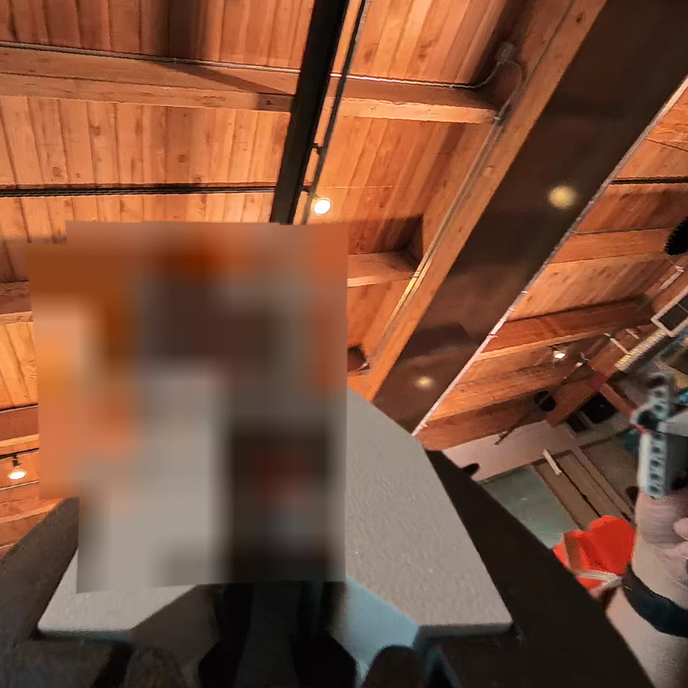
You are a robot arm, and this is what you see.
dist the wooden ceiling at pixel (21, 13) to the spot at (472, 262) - 3.00 meters
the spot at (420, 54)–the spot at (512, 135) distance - 0.77 meters
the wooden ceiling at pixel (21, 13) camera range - 1.98 meters
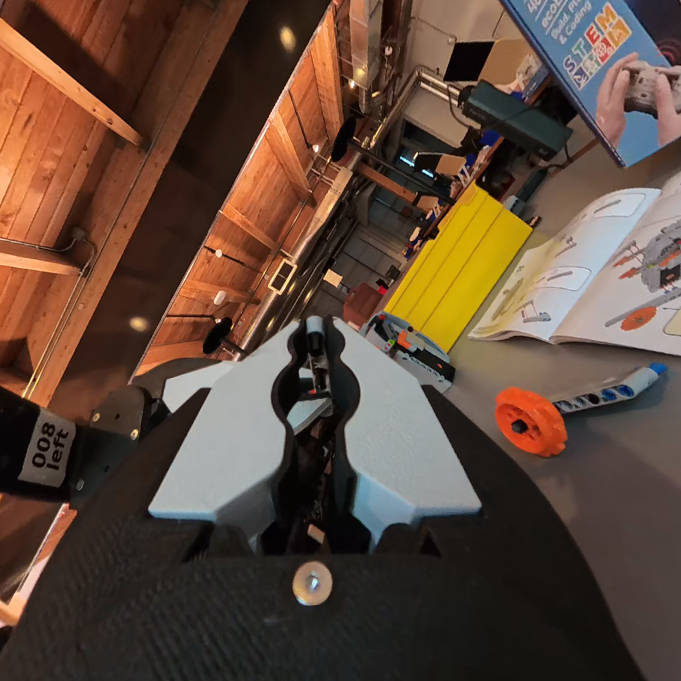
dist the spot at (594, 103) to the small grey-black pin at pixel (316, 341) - 0.28 meters
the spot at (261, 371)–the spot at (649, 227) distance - 0.25 meters
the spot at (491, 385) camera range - 0.30 meters
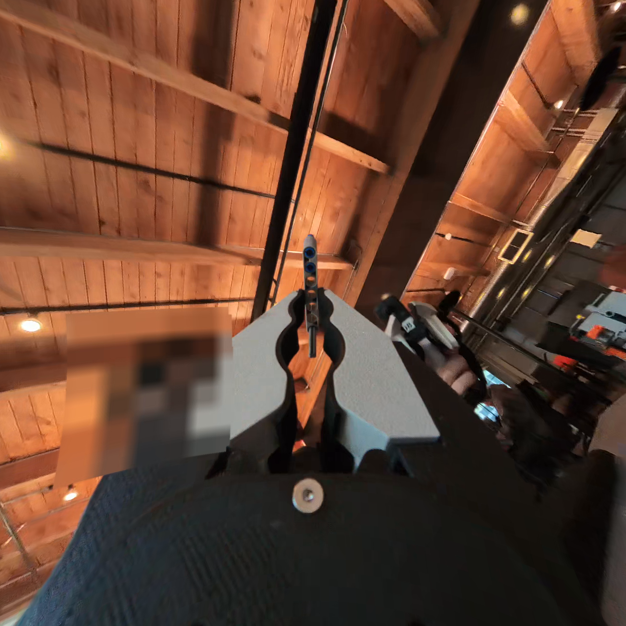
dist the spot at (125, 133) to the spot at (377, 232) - 2.70 meters
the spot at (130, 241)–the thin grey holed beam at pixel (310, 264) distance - 2.65 meters
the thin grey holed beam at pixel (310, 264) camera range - 0.14 meters
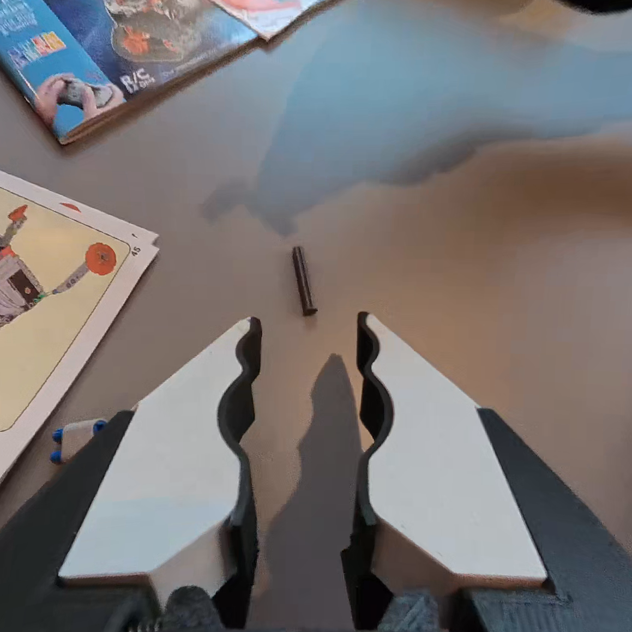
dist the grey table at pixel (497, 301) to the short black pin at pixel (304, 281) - 0.08 meters
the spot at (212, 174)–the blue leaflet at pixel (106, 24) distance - 0.10 meters
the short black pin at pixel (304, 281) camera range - 0.19 meters
